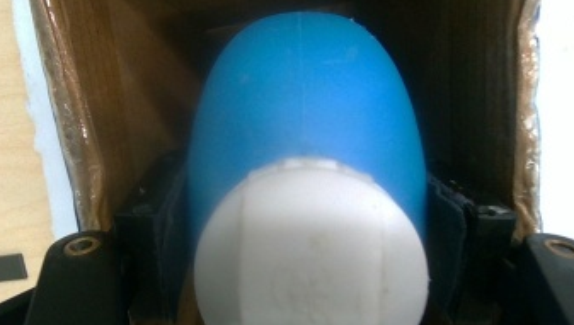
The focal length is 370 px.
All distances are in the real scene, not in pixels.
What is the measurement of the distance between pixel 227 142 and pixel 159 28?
78mm

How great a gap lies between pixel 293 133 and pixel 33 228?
0.943 ft

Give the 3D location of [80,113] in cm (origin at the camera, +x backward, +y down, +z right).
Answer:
(-7.4, -1.0, -4.3)

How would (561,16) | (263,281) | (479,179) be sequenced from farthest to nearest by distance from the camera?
1. (561,16)
2. (479,179)
3. (263,281)

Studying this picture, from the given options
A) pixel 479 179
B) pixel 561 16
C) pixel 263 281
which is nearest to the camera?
pixel 263 281

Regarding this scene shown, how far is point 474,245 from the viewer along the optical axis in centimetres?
7.4

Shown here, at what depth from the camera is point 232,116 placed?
0.257 feet

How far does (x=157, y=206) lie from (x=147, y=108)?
0.121 ft

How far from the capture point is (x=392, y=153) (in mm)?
79

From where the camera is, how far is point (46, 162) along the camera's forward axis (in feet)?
0.844

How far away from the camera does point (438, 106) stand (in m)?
0.111

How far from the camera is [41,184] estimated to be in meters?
0.265

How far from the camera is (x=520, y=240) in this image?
0.075m

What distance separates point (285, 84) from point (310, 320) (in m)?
0.046

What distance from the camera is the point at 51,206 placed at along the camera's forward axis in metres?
0.265

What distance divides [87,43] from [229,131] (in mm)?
42

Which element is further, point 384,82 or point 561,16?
point 561,16

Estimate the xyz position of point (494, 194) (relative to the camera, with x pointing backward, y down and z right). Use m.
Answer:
(-0.078, 0.007, 0.042)

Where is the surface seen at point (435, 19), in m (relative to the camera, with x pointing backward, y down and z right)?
(-0.111, -0.042, 0.043)

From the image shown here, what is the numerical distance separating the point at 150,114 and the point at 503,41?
8.5cm

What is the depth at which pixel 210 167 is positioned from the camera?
0.079 m

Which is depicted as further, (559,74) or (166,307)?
(559,74)

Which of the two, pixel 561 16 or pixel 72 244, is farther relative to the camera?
pixel 561 16
